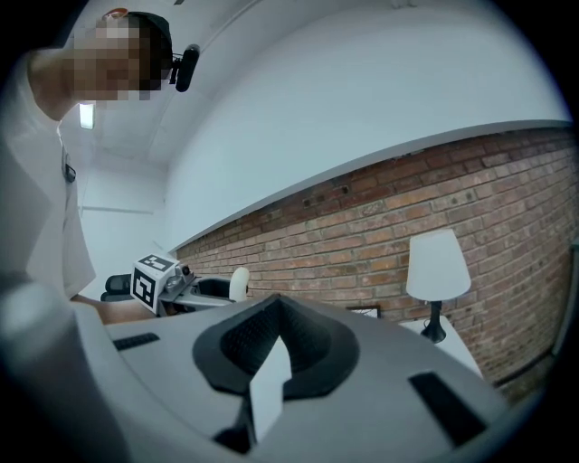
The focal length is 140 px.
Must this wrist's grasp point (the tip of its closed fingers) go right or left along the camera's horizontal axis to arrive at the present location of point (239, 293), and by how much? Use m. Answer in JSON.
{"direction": "left", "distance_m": 0.069}

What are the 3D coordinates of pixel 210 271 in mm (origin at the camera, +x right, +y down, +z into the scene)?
(-744, 399, 1196)

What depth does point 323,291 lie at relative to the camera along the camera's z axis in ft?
2.013

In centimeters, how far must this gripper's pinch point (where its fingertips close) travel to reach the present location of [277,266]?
67.8

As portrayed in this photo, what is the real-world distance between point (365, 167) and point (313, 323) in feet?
2.112

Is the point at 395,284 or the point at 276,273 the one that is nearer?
the point at 395,284

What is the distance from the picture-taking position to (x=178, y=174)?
4.970 feet

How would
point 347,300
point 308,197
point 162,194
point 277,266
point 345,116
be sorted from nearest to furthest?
point 345,116 < point 347,300 < point 308,197 < point 277,266 < point 162,194

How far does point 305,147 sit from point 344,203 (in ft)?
0.961

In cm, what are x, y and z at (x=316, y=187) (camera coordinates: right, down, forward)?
(14.2, -21.1, 64.7)

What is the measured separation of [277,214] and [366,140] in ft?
1.833

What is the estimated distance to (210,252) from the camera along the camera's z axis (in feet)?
3.900

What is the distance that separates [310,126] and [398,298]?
2.694 feet

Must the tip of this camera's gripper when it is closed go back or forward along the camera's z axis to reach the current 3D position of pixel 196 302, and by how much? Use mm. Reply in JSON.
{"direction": "forward", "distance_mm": 63}

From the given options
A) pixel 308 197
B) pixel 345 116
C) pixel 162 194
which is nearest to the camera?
pixel 345 116

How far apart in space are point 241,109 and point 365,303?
1.433m

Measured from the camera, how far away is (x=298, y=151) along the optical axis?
54.4 cm

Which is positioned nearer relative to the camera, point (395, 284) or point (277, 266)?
point (395, 284)

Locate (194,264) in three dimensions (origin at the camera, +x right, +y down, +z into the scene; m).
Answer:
(-1.111, 0.406, 1.427)

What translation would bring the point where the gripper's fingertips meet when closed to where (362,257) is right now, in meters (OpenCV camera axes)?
(0.323, 0.060, 0.422)

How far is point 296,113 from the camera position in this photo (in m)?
0.550

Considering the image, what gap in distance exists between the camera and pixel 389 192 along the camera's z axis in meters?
0.472

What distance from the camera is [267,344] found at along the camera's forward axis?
0.289 feet

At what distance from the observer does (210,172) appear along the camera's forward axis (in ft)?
3.143

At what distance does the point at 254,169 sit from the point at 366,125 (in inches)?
21.87

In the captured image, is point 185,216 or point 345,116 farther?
point 185,216

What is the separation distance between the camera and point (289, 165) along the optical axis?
56.8 centimetres
